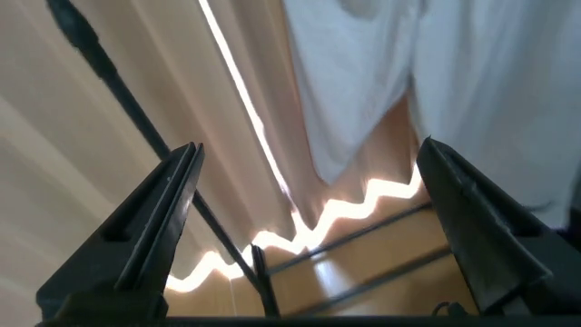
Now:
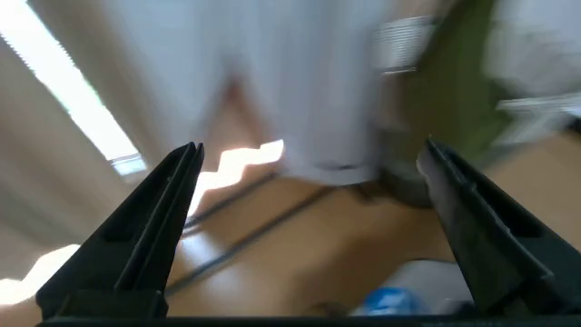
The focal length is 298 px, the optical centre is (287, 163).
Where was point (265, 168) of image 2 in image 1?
[404, 202]
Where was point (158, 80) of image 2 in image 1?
[330, 103]
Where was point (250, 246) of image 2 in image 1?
[385, 285]
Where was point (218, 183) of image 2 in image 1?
[351, 215]
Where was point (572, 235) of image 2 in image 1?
out of view
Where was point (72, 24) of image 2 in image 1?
[261, 58]
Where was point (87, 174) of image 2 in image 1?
[245, 190]
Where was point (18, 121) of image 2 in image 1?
[208, 139]
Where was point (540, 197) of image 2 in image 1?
out of view
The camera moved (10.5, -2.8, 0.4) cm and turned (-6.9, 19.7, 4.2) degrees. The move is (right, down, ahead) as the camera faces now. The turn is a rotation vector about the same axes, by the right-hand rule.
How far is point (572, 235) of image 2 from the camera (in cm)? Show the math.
In image 1: out of view, so can't triangulate
Depth ~ 84.1 cm
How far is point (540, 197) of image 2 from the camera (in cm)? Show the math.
In image 1: out of view, so can't triangulate
Depth ~ 91.4 cm
